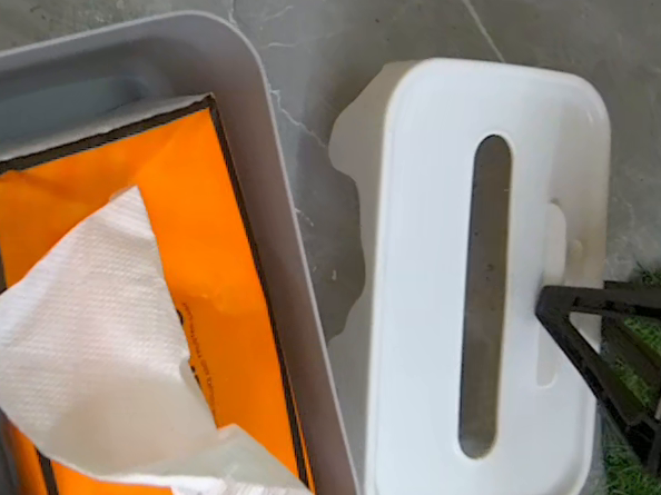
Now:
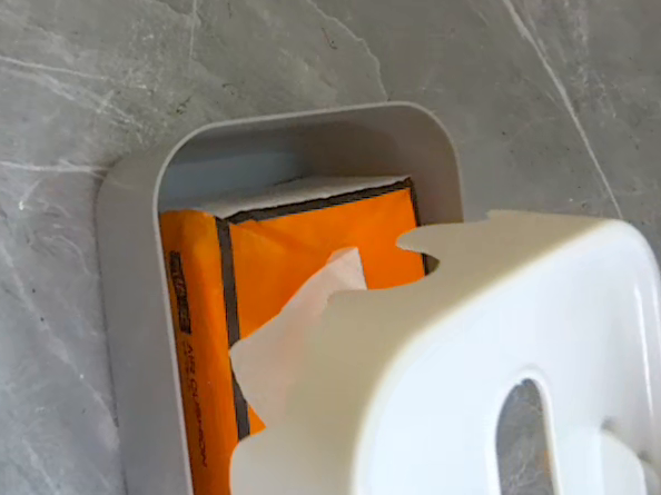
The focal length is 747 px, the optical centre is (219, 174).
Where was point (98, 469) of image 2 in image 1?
out of view
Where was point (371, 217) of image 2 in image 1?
[161, 147]
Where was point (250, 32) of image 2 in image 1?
out of view
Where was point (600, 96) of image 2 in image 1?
out of view
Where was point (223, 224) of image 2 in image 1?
out of view
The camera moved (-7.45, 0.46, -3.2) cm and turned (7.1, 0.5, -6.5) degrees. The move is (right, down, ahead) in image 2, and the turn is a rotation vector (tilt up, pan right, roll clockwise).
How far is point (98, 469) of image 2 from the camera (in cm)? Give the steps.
Match in image 1: out of view, so can't triangulate
Estimated depth ≈ 30.4 cm
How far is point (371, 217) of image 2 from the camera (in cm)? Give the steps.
Match in image 1: (161, 147)
Lens distortion: small
Without the rotation = (161, 147) rotated by (-7.1, -0.5, 6.5) degrees = (152, 233)
Shift in x = 152 − 371 = -219 px
Pixels from centre = 152 − 219 = -67 px
Depth = (focal length × move right − pixels from centre × move ahead) ÷ shift = (747 × (-7.45) − (-67) × (-3.2)) ÷ (-219) = (-5565.15 − 214.4) ÷ (-219) = -5779.55 ÷ (-219) = 26.4 cm
